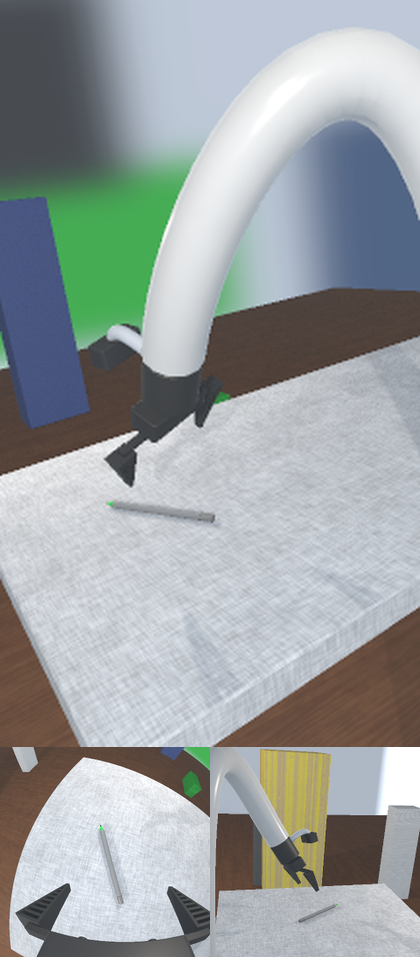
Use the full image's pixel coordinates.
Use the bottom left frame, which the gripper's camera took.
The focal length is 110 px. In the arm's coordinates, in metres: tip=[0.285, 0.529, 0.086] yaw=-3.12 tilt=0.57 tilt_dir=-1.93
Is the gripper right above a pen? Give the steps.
Pen: pixel (111, 866)
Spot straight below the gripper: (107, 885)
Error right in the picture ~ 0.004 m
Error up in the picture ~ 0.031 m
Picture right, in the arm's axes = (cos(yaw), sin(yaw)) = (cos(-3.12), sin(-3.12)) = (-1.000, -0.022)
Picture up, in the arm's axes = (-sin(yaw), cos(yaw)) = (0.022, -1.000)
Move = error right * picture right + error up * picture up = 0.004 * (-1.000, -0.022) + 0.031 * (0.022, -1.000) = (-0.003, -0.031) m
New position = tip + move = (0.285, 0.529) + (-0.003, -0.031) = (0.282, 0.498) m
Length of the move = sqrt((-0.003)**2 + (-0.031)**2) = 0.031 m
Lined up (within 0.02 m)? 0.031 >= 0.02, so no
